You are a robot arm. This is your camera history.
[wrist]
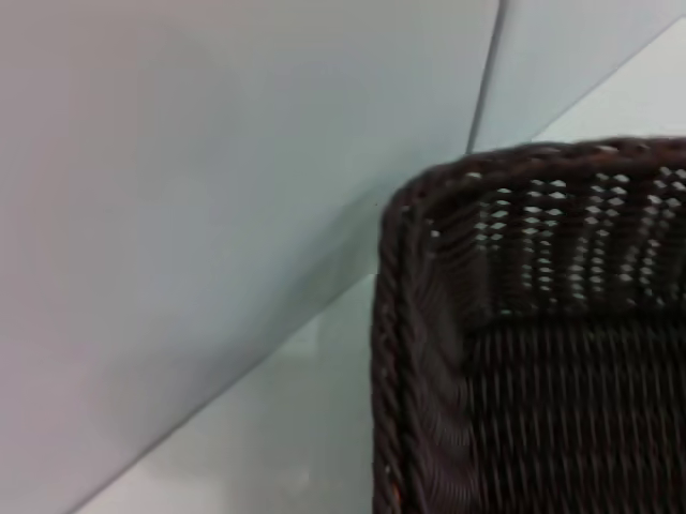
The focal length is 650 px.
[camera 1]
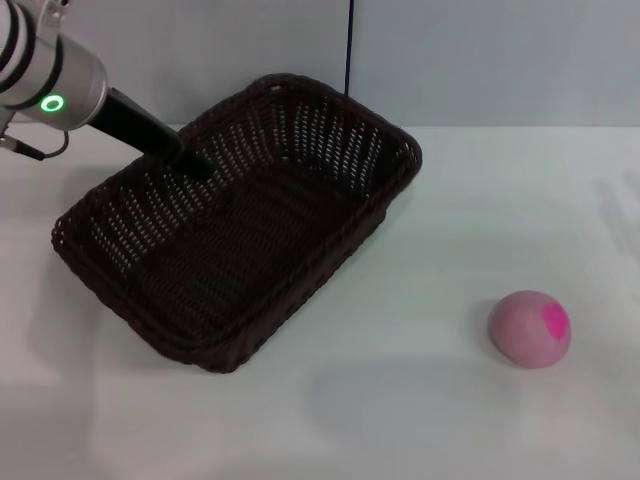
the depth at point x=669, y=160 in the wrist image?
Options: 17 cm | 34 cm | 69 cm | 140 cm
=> 34 cm
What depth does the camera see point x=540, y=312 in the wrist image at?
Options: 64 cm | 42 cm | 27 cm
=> 42 cm
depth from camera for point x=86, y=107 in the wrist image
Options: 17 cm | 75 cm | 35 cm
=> 17 cm
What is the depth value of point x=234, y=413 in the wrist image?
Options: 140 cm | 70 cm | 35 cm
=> 35 cm
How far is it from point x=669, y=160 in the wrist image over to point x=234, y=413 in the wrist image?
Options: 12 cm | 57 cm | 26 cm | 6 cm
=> 26 cm
